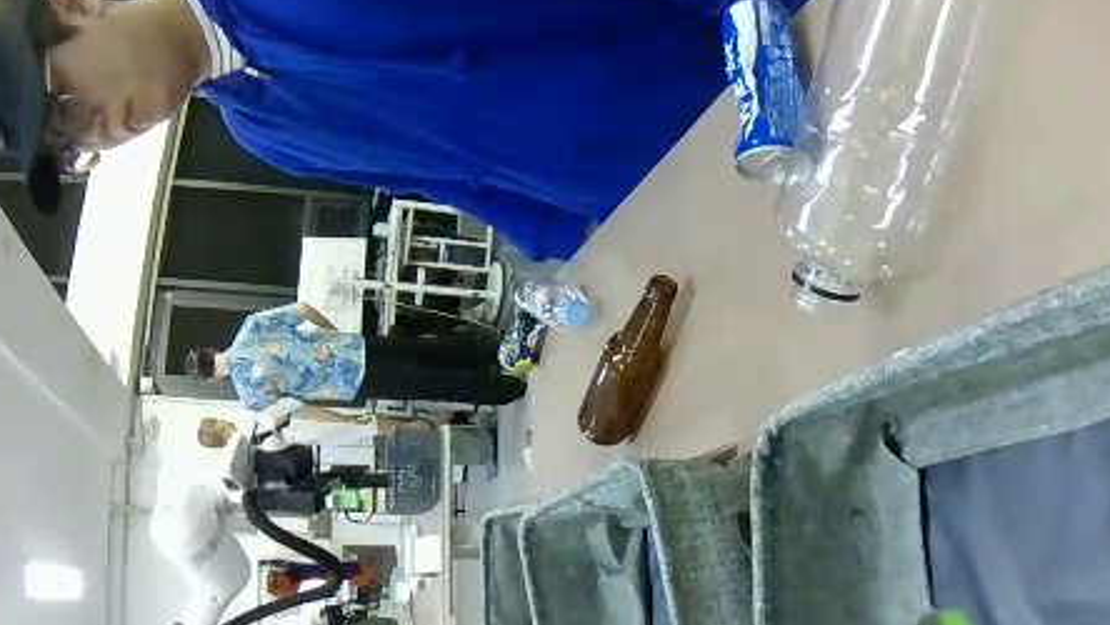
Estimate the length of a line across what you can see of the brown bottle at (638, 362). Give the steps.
Physical size ≈ 5.5 cm
Edge pixels: (605, 349), (661, 372)
Size in pixels = √((661 − 605)² + (372 − 349)²) = 61 px
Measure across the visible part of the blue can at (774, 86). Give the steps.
Physical size ≈ 4.5 cm
Edge pixels: (736, 91), (801, 84)
Size in pixels = √((801 − 736)² + (91 − 84)²) = 65 px
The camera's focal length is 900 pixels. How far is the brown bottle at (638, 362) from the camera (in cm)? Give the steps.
Distance from the camera = focal length × physical size / size in pixels = 900 × 5.5 / 61 = 81.1 cm
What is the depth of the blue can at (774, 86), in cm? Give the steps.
Distance from the camera = focal length × physical size / size in pixels = 900 × 4.5 / 65 = 62.3 cm
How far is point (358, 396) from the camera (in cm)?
408.8
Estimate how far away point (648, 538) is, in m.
0.81
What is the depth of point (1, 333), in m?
3.04
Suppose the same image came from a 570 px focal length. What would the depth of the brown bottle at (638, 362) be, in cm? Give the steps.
Distance from the camera = focal length × physical size / size in pixels = 570 × 5.5 / 61 = 51.4 cm
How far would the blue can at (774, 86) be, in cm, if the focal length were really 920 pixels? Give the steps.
Distance from the camera = focal length × physical size / size in pixels = 920 × 4.5 / 65 = 63.7 cm
